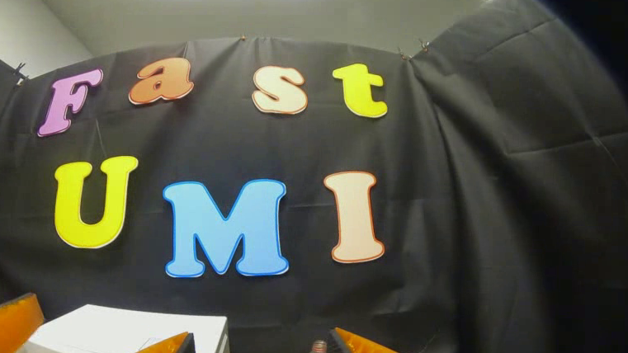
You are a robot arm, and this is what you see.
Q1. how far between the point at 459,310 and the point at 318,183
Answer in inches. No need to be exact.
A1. 25 inches.

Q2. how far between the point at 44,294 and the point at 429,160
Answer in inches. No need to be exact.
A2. 54 inches.

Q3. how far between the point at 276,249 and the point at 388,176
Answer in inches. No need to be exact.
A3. 17 inches.

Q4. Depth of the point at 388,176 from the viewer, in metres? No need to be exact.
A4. 0.82 metres.

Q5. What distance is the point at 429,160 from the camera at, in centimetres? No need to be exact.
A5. 82 centimetres.

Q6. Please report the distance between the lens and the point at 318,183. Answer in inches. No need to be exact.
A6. 30 inches.

